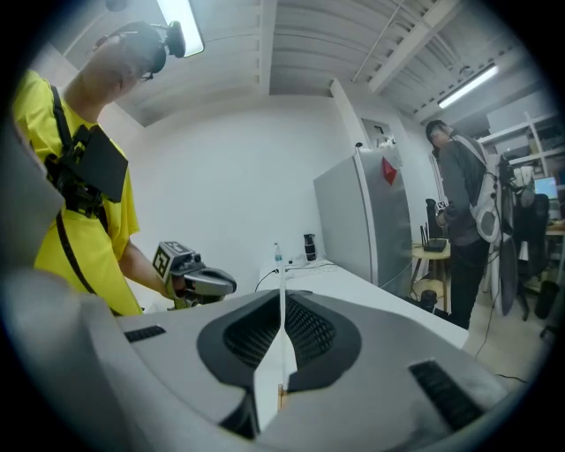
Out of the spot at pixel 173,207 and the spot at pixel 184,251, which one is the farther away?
The spot at pixel 173,207
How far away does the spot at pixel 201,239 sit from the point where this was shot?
46.0 inches
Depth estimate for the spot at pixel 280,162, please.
50.2 inches
